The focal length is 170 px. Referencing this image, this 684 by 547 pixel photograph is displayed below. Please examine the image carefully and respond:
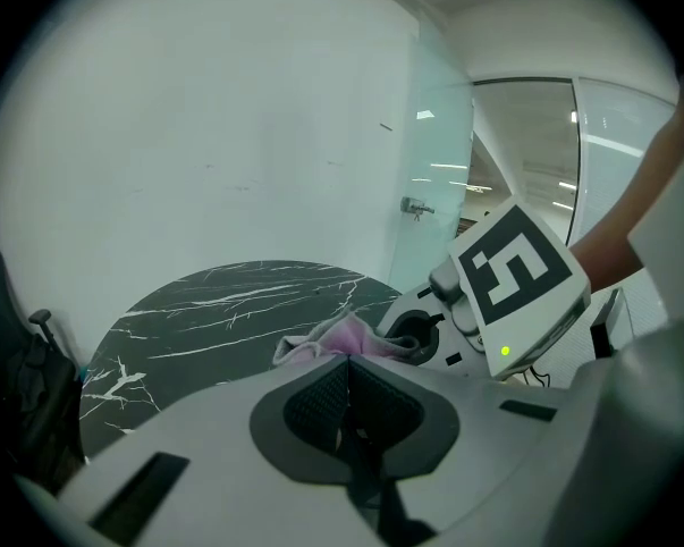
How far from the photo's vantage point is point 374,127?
707mm

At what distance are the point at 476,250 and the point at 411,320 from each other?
0.293 ft

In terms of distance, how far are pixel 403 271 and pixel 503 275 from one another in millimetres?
1119

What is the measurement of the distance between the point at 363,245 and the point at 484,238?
0.861 m

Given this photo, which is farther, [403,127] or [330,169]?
[403,127]

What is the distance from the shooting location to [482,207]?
12.797 feet

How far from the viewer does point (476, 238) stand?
0.294ft

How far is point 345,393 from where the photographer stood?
0.096 metres

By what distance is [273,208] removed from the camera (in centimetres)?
64.2

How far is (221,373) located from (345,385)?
0.798ft

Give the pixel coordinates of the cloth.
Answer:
[349,334]

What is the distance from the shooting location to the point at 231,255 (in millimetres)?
611

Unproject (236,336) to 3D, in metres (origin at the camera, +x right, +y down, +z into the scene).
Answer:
(-0.206, 0.122, 0.294)

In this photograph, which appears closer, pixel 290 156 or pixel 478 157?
pixel 290 156

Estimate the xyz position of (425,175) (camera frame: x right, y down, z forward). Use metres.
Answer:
(0.553, -0.655, 0.971)

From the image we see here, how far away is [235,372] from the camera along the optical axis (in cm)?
22.5

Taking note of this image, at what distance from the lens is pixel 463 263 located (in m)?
0.097

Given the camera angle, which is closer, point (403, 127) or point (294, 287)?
point (294, 287)
